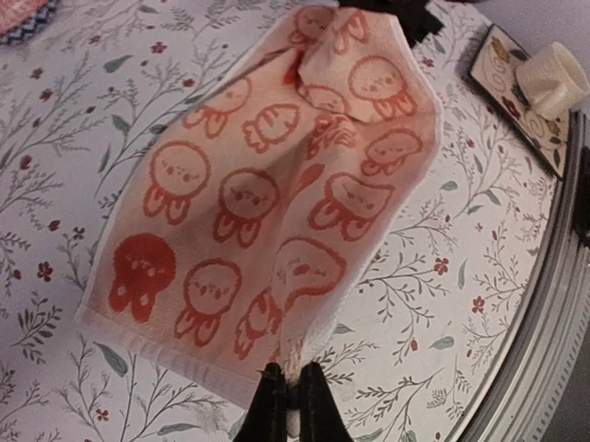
(1) The spot at pixel [452, 261] vs the spot at pixel [141, 279]: how much deeper into the scene is the first (centimeters)? No need to be exact. Reply in plain English.
Solution: 6 centimeters farther.
(2) The spot at pixel [132, 119] vs the spot at pixel [150, 319]: how much deeper into the scene is the first (centimeters)? No need to be exact. Reply in plain English.
Solution: 3 centimeters farther.
(3) The spot at pixel [442, 394] vs the spot at pixel [56, 407]: how much deeper into the scene is the first (centimeters)? No need to be exact. Reply in plain English.
Solution: 7 centimeters farther.
